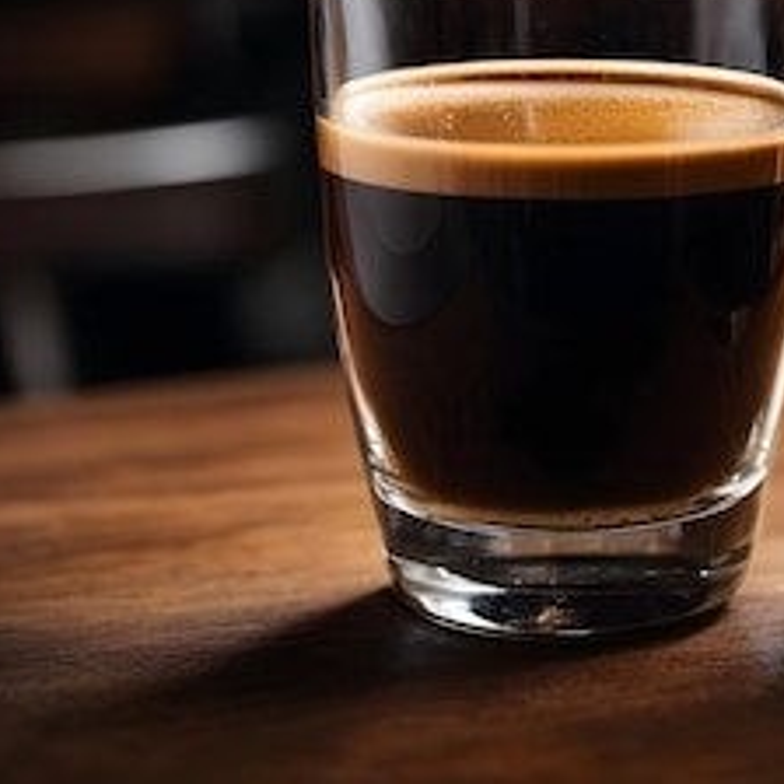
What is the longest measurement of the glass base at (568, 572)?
0.043 meters.
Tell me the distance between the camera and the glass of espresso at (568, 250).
0.486 meters.
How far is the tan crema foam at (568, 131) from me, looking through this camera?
0.488 meters.
